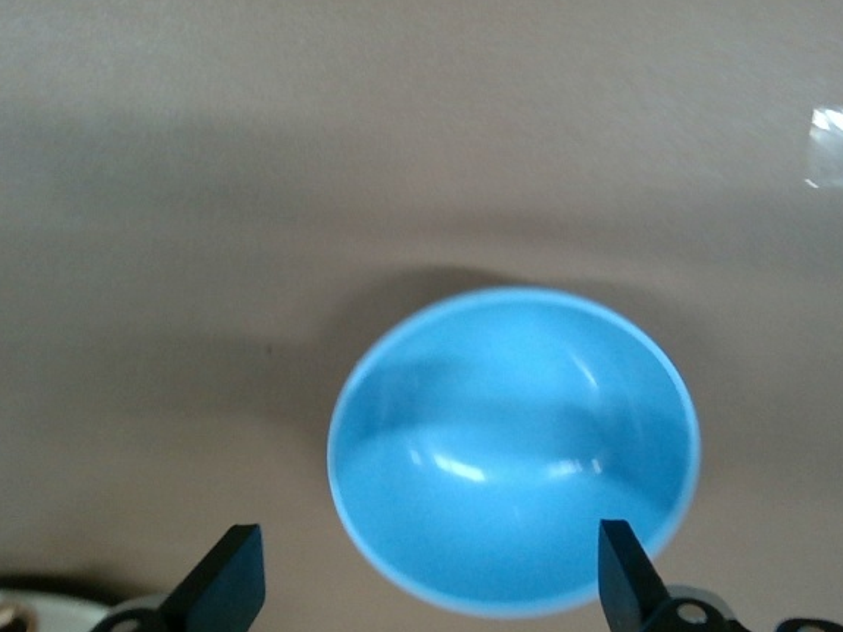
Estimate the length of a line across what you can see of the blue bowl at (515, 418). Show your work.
Physical size ≈ 13.3 cm
Edges: (363, 555), (658, 347)
Size in pixels = sqrt((658 - 363)^2 + (555 - 347)^2) = 361 px
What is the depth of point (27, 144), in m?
0.22
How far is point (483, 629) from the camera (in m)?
0.30
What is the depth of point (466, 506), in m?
0.25
